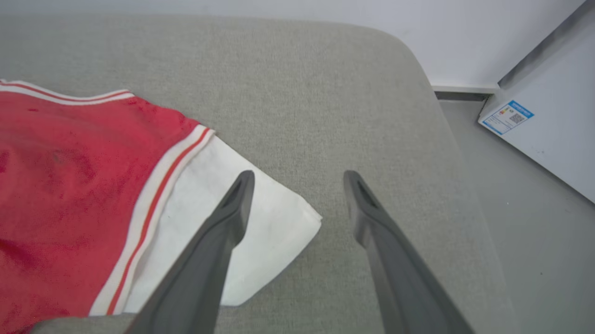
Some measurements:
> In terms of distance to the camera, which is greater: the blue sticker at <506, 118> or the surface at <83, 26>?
The blue sticker at <506, 118>.
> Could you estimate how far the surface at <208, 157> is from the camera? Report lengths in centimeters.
19.7 cm.
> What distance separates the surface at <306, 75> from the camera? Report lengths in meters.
0.260 m.
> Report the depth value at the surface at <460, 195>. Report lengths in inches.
8.7 in.
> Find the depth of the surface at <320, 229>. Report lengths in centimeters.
18.2 cm.
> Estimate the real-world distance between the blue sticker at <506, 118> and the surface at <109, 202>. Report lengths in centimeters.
89.7 cm.
